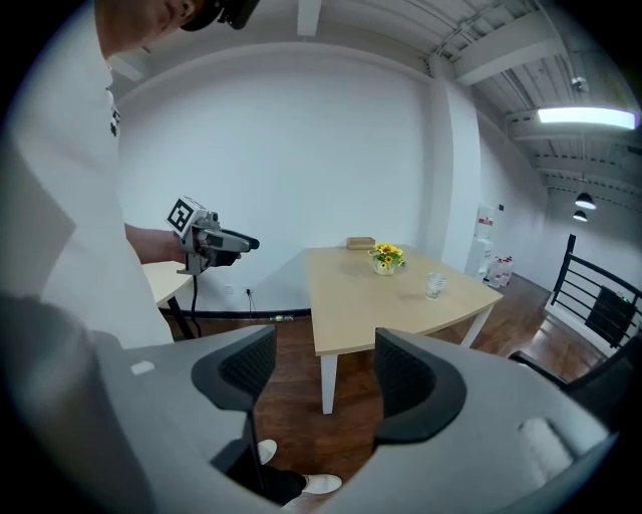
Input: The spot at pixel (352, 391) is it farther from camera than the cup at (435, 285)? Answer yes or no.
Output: Yes.
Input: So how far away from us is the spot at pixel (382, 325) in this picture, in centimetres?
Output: 45.1 centimetres.
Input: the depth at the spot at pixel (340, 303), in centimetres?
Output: 57.1 centimetres.
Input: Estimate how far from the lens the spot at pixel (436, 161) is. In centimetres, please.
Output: 112.9 centimetres.
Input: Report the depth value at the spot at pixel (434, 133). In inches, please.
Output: 41.1 inches.
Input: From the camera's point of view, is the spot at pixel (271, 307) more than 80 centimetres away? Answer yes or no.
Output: Yes.
